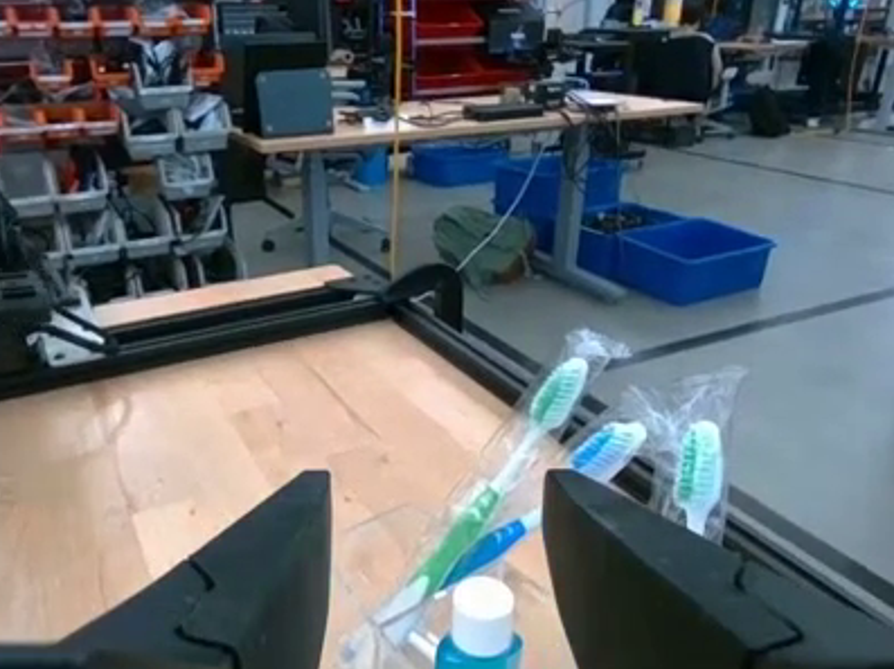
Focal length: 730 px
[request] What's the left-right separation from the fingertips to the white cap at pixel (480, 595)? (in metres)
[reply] 0.03 right
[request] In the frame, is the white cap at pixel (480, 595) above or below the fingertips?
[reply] below
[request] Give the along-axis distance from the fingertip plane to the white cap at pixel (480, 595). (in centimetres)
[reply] 13
